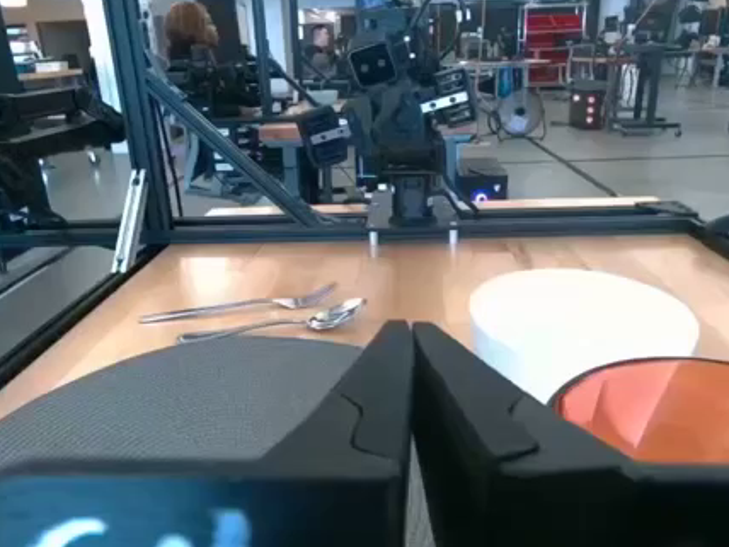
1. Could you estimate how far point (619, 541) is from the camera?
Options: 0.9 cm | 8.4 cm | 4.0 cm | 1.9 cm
4.0 cm
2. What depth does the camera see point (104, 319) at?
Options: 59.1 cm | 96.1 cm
59.1 cm
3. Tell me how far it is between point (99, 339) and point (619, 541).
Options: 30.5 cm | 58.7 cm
58.7 cm
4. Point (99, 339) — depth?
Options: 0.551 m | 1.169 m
0.551 m
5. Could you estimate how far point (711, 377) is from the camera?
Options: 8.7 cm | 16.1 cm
16.1 cm
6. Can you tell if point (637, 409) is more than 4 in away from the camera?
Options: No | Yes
Yes
